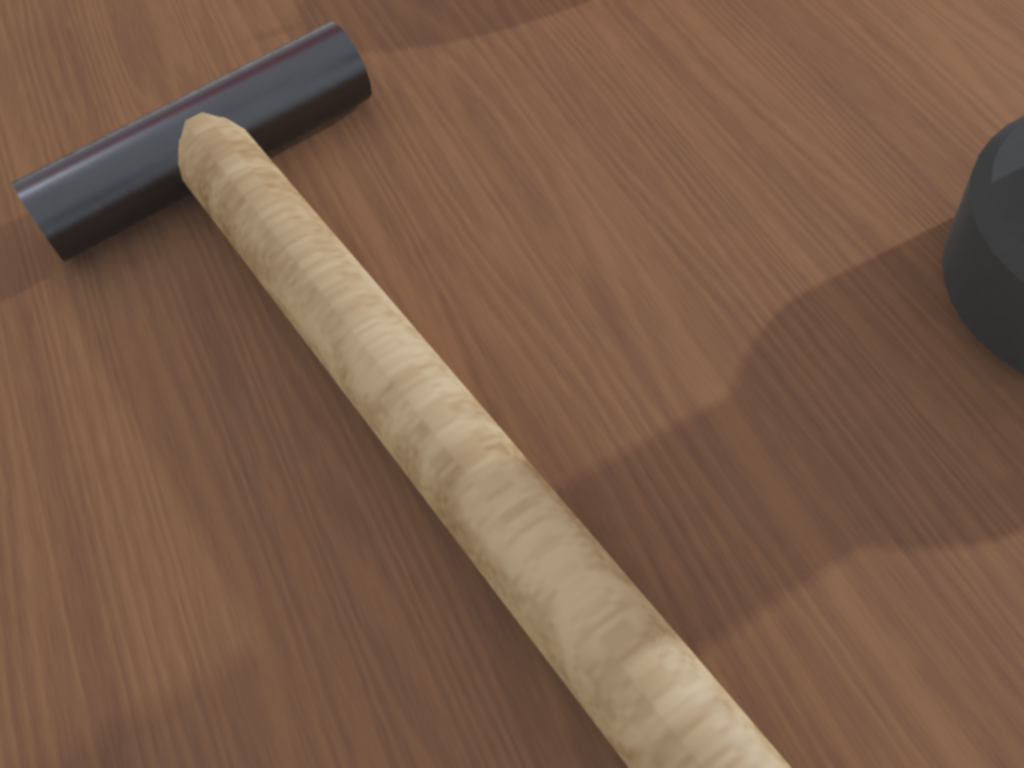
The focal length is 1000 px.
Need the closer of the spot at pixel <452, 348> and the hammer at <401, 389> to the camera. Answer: hammer at <401, 389>
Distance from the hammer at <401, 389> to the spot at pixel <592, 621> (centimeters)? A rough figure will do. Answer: 7
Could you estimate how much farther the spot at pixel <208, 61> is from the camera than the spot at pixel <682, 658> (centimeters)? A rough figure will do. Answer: 16
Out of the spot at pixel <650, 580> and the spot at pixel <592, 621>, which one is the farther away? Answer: spot at pixel <650, 580>
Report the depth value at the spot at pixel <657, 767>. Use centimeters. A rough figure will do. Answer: 19
